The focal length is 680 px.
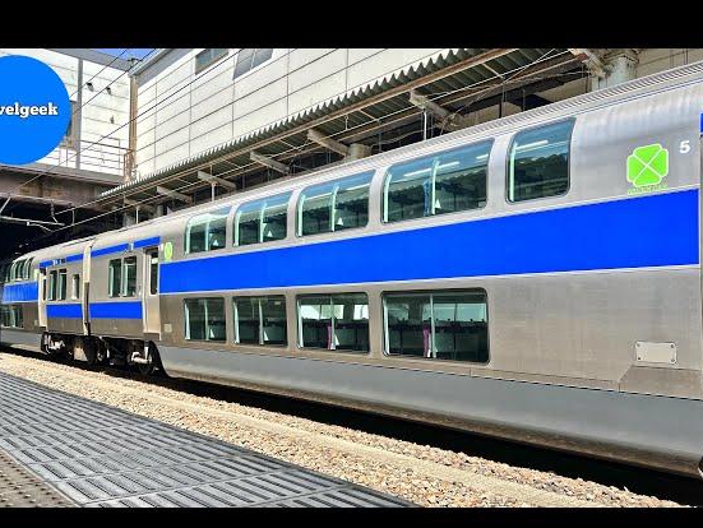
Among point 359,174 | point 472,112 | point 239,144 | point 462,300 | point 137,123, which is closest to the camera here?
point 462,300

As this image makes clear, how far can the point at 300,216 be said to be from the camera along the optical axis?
874cm

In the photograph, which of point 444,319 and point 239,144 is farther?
point 239,144

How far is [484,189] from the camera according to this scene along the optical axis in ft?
20.7

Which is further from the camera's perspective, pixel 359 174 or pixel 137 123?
pixel 137 123

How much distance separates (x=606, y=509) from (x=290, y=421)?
4.97 meters

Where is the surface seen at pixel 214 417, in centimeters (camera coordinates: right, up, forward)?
(-169, -190, 842)

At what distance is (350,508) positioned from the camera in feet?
13.7

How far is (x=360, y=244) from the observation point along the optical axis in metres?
7.67

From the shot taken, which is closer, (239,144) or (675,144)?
(675,144)

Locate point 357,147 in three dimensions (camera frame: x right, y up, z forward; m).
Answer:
(0.14, 2.56, 14.98)

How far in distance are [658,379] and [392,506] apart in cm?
211

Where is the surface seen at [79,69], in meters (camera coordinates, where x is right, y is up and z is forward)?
(-7.87, 5.63, 19.97)

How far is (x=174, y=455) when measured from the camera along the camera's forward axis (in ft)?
19.1

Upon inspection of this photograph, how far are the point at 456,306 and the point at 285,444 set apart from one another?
2206 mm

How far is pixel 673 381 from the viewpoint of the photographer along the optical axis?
15.3ft

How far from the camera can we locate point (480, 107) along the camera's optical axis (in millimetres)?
12643

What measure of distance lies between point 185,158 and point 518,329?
15207 millimetres

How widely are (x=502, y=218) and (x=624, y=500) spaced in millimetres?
2499

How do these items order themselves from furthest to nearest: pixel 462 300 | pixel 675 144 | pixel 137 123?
pixel 137 123 > pixel 462 300 > pixel 675 144

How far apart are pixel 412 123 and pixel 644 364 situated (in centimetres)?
992

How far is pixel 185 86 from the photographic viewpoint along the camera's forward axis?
1951 cm

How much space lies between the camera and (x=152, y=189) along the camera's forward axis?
20.5 metres
